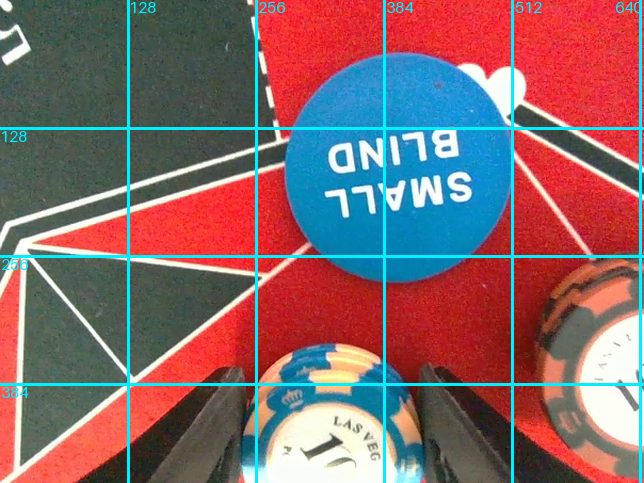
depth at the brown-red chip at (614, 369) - 0.079 m.
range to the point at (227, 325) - 0.099 m.
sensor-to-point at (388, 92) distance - 0.087 m.
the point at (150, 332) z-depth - 0.100 m.
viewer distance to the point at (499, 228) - 0.092 m.
